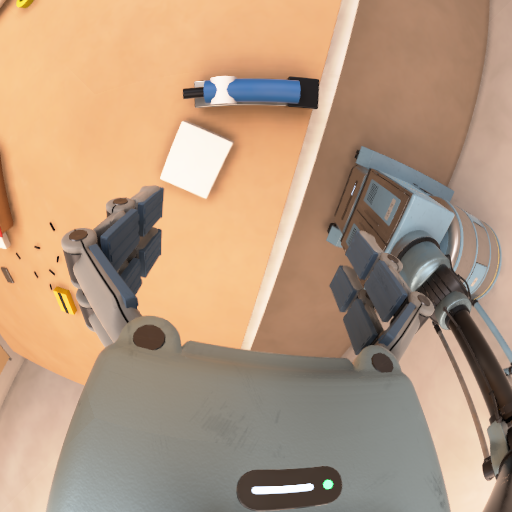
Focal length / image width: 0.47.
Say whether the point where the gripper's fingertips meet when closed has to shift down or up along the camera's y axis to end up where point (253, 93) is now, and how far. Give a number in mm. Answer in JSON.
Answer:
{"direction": "up", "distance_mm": 174}

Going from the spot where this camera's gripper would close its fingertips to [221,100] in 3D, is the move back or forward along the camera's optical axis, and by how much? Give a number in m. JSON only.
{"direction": "forward", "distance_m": 0.081}

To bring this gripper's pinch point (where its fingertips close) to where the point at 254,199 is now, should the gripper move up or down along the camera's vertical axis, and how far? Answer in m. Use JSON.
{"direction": "up", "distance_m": 0.079}

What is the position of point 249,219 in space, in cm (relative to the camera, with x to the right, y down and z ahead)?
(-1.1, -6.0, 38.8)

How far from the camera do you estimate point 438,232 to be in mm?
669

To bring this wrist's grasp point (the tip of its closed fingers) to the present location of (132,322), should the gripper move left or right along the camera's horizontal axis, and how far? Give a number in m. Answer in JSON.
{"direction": "left", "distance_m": 0.030}

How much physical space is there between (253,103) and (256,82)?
41mm

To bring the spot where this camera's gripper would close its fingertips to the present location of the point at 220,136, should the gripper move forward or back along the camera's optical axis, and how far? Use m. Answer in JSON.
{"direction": "forward", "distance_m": 0.152}

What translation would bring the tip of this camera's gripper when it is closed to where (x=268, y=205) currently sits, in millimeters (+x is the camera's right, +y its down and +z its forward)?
(20, -71, 226)

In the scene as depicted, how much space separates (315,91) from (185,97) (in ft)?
0.509

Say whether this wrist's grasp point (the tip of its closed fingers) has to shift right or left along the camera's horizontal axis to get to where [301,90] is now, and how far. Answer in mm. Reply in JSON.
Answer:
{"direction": "right", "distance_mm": 54}

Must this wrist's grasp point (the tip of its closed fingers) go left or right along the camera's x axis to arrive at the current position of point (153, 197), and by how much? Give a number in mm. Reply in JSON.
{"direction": "left", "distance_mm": 54}

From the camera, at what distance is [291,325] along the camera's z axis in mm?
1830

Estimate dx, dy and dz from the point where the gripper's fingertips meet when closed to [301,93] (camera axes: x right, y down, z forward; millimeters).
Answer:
(54, -185, 88)

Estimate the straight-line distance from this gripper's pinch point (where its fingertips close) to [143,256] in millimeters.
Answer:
68

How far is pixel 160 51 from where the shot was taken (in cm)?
23.2

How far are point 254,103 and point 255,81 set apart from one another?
0.040 meters

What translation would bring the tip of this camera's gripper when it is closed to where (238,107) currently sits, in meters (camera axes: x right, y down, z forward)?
(-0.024, -0.198, 0.140)

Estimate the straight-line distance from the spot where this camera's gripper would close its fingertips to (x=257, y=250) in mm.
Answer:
273

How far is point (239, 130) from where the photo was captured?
308mm
